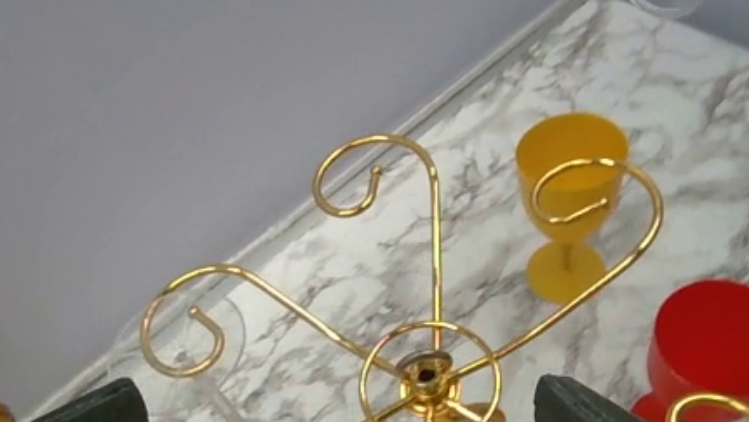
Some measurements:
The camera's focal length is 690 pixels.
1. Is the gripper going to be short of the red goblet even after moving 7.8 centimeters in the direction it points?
yes
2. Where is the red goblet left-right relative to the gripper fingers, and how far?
24.6 centimeters right
